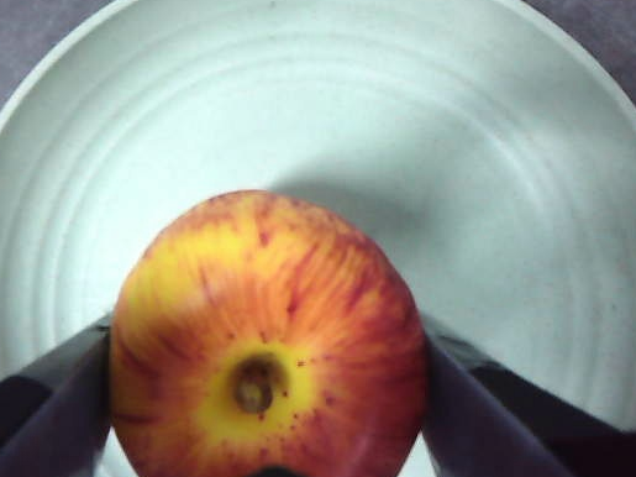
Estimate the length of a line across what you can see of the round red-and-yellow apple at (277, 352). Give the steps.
Physical size ≈ 5.9 cm
Edges: (111, 352), (425, 352)
Size in pixels = 425 − 111 = 314 px
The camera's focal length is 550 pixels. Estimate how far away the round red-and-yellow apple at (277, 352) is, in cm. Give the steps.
Depth = focal length × physical size ÷ size in pixels = 550 × 5.9 ÷ 314 = 10.3 cm
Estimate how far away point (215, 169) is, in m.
0.16
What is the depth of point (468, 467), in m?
0.10
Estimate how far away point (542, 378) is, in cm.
15.0
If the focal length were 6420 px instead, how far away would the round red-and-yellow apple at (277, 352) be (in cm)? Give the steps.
Depth = focal length × physical size ÷ size in pixels = 6420 × 5.9 ÷ 314 = 120.6 cm
